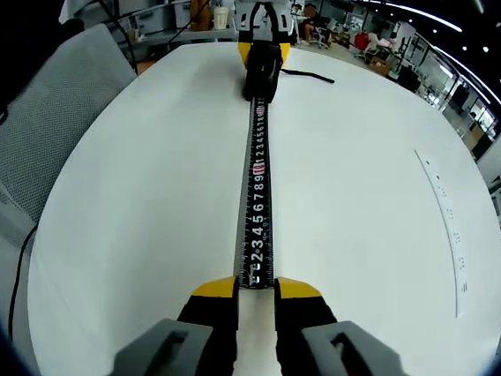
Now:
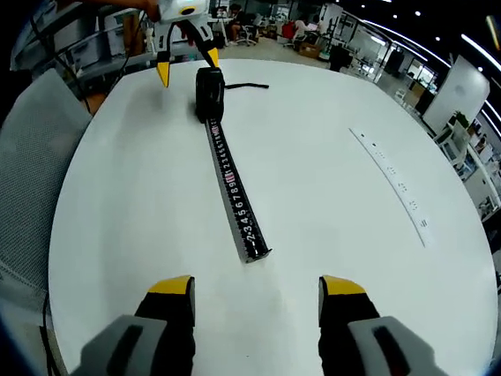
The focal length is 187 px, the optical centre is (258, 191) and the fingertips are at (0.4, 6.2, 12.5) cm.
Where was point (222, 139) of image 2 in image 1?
[265, 121]
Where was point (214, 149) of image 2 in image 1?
[252, 131]
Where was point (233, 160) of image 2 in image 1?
[269, 148]
